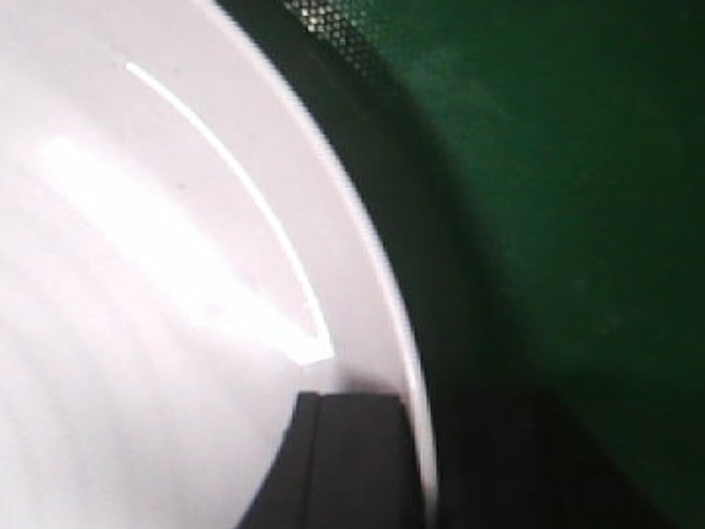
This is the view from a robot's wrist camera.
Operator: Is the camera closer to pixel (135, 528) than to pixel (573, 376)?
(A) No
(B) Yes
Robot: A
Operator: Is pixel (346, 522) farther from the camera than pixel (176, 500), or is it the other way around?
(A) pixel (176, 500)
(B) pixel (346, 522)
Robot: A
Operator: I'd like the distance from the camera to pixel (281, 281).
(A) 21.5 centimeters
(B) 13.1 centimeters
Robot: B
